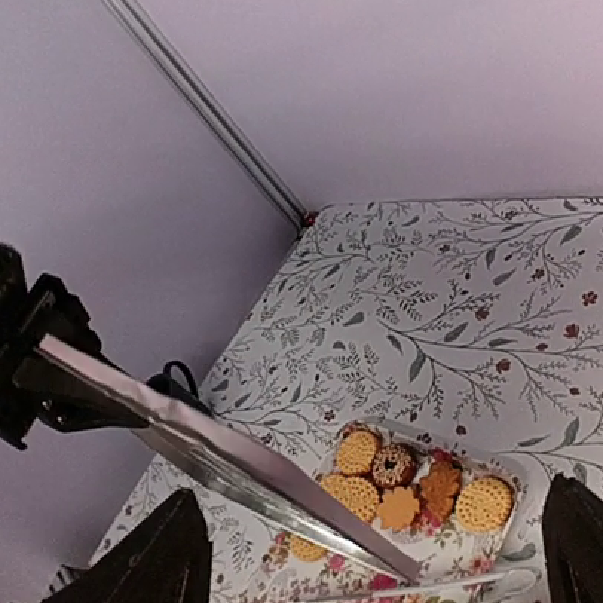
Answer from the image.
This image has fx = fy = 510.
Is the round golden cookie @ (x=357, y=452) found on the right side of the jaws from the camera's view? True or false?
false
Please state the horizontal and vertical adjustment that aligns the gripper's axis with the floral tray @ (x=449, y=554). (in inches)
The sideways and vertical offset from the gripper's axis to the floral tray @ (x=449, y=554) is 2.5 in right and 11.4 in down.
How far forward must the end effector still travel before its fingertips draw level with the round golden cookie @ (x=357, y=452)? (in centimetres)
Something like 28.4 cm.
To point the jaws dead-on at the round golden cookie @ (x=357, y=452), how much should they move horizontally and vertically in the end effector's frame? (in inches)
The gripper should go 0.5 in left and 11.4 in down.
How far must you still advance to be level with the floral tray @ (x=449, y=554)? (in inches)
Around 6.4 in to go.
